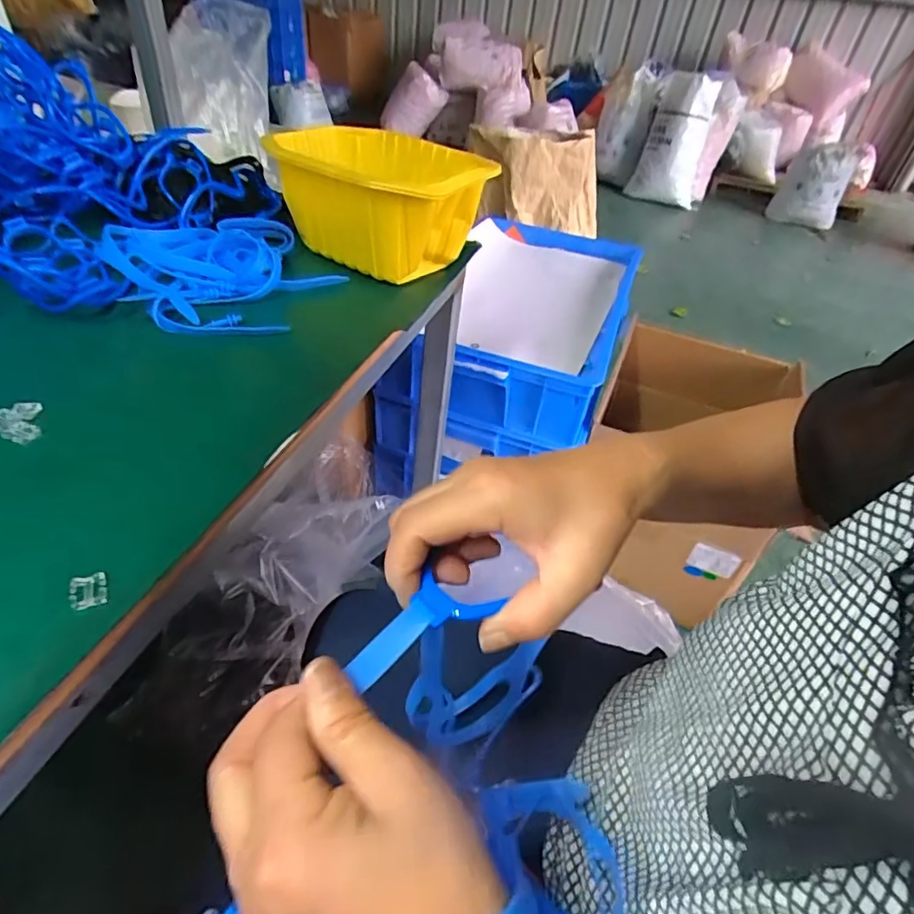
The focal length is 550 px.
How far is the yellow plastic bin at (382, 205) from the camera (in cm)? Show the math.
Edges: (262, 144), (479, 206)
Actual size: about 25.9 cm
Size in the image = sqrt((479 - 262)^2 + (206 - 144)^2) = 226 px
Depth = focal length * actual size / size in the image = 550 * 25.9 / 226 = 63.0 cm
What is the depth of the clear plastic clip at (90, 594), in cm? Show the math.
Edges: (68, 591), (108, 591)
Actual size: about 2.2 cm
Size in the image = 108 - 68 = 40 px
Depth = focal length * actual size / size in the image = 550 * 2.2 / 40 = 30.2 cm
